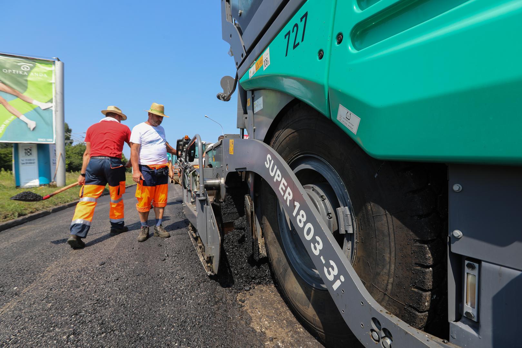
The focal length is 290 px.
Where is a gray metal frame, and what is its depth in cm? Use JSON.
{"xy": [202, 215], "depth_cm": 257.0}
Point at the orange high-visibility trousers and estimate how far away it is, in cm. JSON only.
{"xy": [95, 190], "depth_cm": 352.7}
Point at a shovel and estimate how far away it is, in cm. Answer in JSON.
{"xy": [38, 197], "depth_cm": 413.2}
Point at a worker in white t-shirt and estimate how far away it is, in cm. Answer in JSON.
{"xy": [150, 169], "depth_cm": 365.3}
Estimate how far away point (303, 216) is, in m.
1.61
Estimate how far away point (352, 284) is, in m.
1.39
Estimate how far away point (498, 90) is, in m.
1.08
